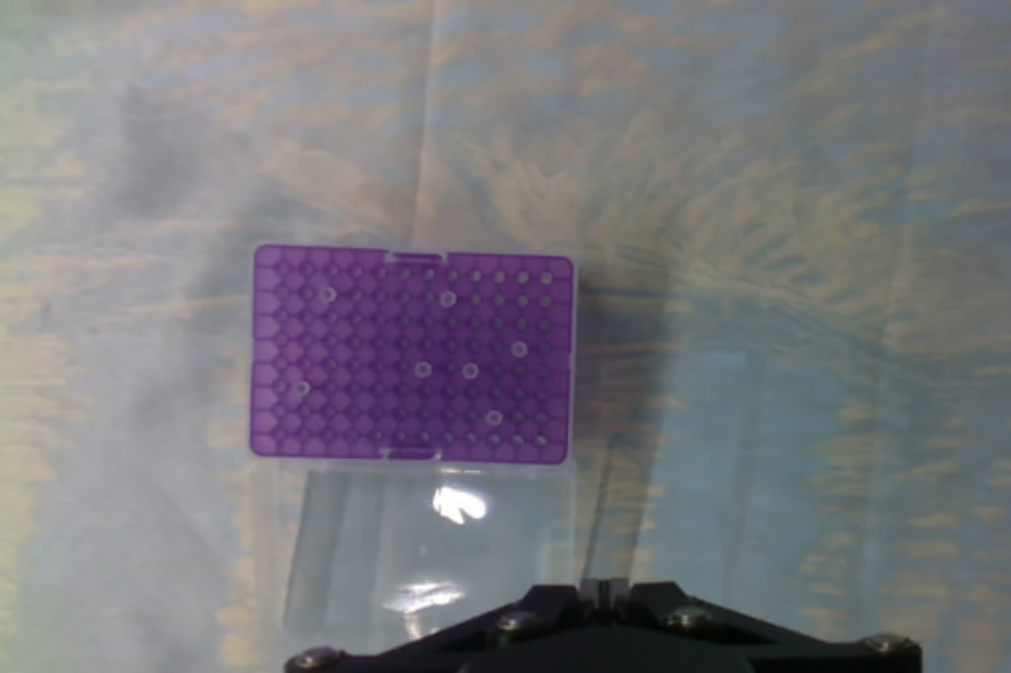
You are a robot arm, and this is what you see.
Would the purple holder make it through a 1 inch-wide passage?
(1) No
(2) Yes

1

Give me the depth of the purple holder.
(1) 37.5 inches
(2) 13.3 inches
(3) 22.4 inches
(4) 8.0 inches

2

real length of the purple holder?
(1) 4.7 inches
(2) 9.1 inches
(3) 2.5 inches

1

